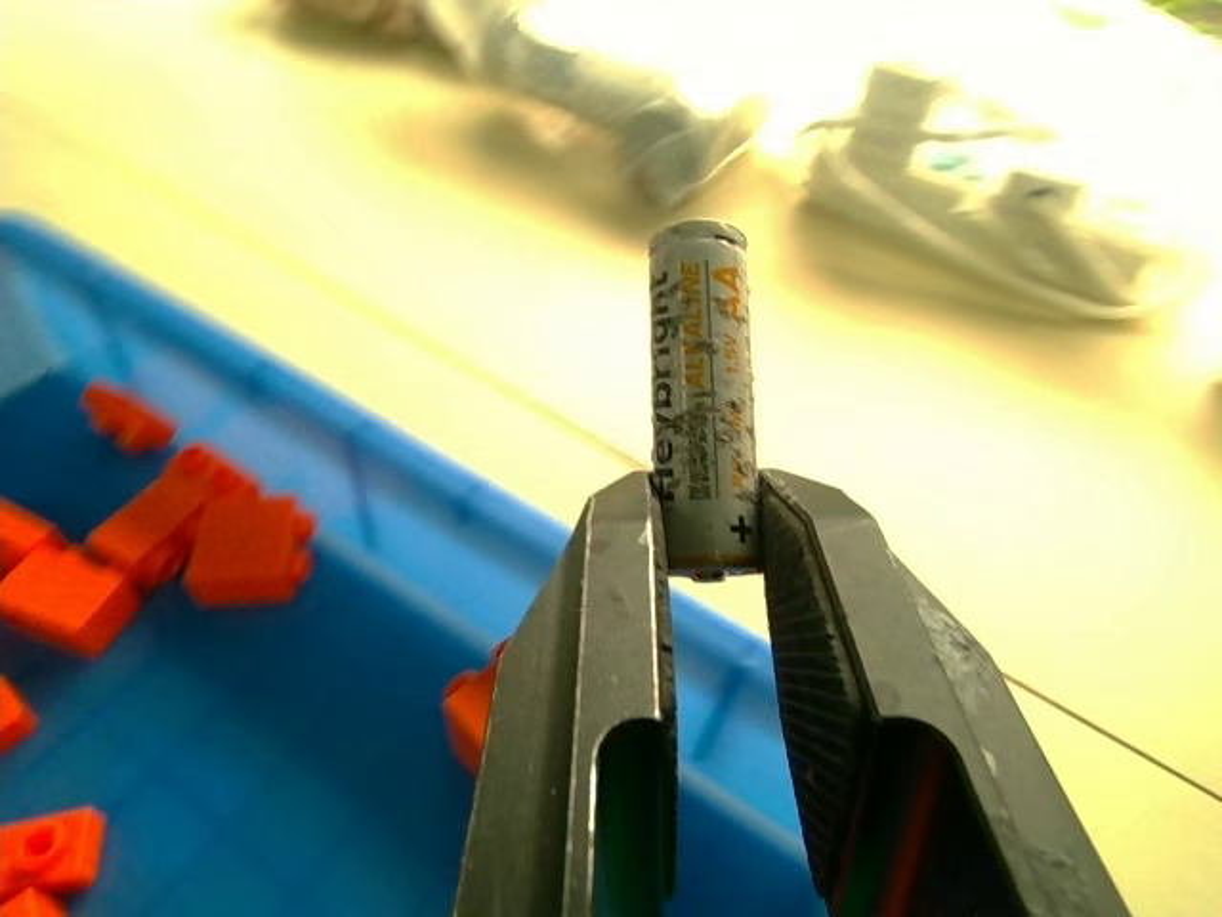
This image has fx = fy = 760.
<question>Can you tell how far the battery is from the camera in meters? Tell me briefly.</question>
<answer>Depth: 0.097 meters.</answer>
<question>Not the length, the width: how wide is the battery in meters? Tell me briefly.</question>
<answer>Around 0.013 meters across.</answer>
